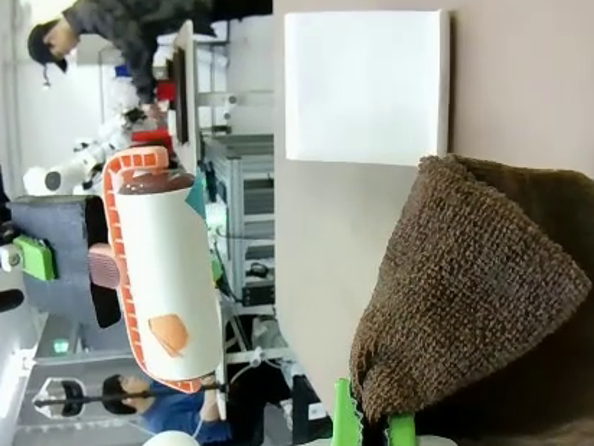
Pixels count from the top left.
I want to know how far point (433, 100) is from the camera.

0.33 m

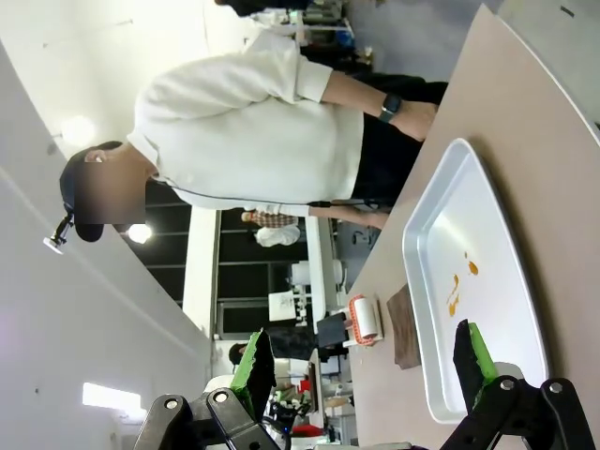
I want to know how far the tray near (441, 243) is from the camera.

0.52 m

